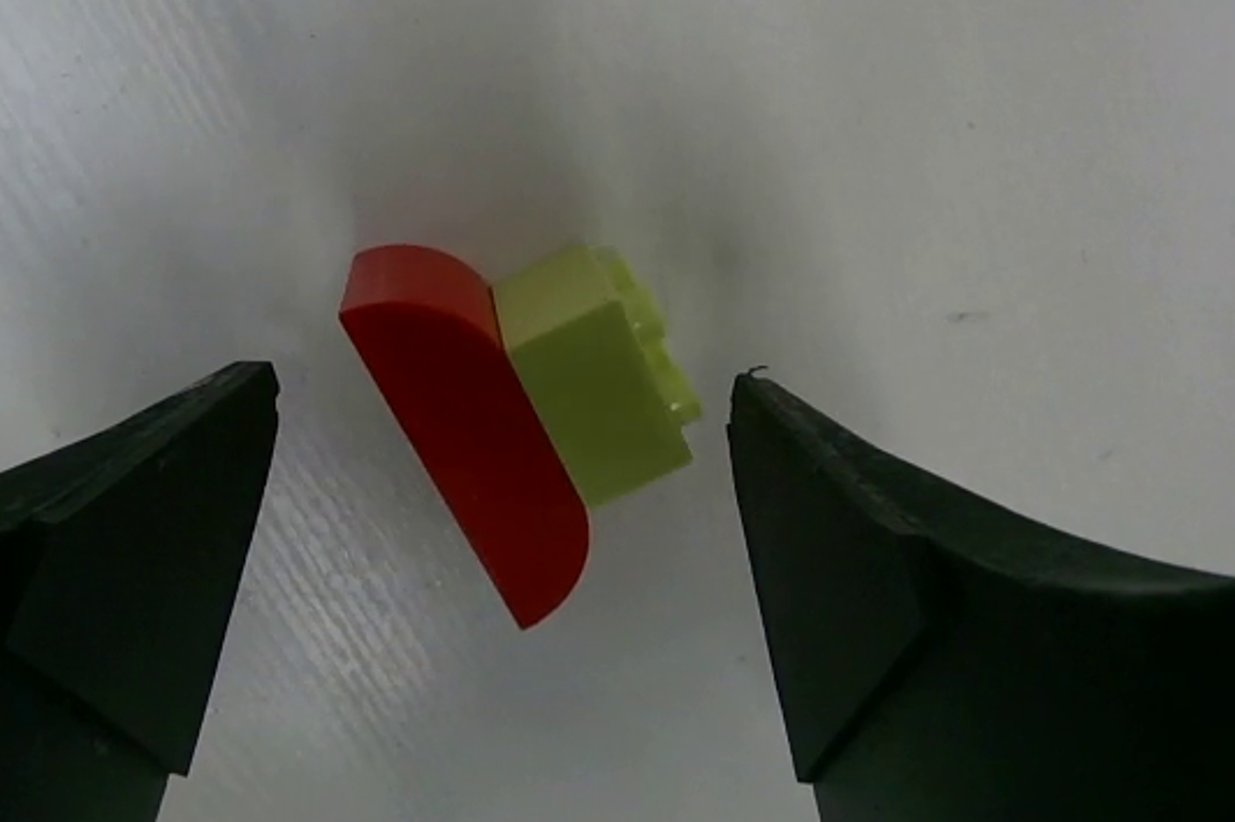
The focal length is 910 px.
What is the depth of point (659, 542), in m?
0.189
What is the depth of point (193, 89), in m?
0.150
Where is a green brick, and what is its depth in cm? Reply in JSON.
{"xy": [596, 373], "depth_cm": 13.9}
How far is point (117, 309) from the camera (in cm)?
16.0
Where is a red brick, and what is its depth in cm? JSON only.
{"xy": [469, 424], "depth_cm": 14.0}
